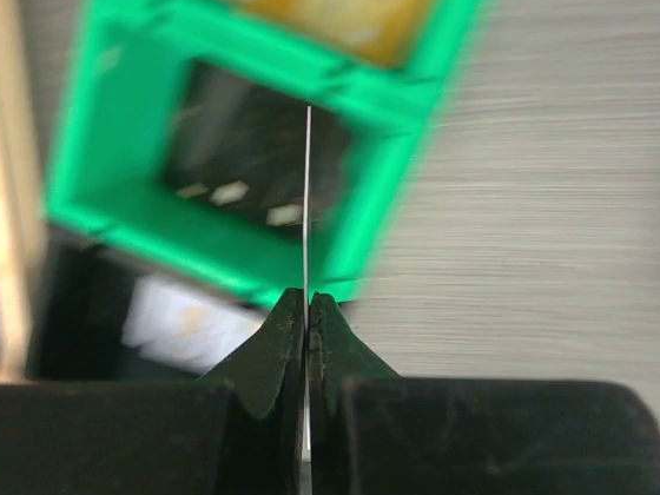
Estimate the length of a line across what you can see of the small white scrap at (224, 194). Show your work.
Physical size ~ 2.7 cm
Edges: (210, 199), (248, 187)
Apparent size = sqrt((248 - 210)**2 + (199 - 187)**2) = 40 px
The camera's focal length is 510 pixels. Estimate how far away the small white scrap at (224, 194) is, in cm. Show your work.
Depth = focal length * physical size / apparent size = 510 * 2.7 / 40 = 34.4 cm
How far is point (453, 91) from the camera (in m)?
0.306
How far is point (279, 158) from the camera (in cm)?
32.3
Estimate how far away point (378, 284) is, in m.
0.352
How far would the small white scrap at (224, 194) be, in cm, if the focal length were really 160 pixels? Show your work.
Depth = focal length * physical size / apparent size = 160 * 2.7 / 40 = 10.8 cm
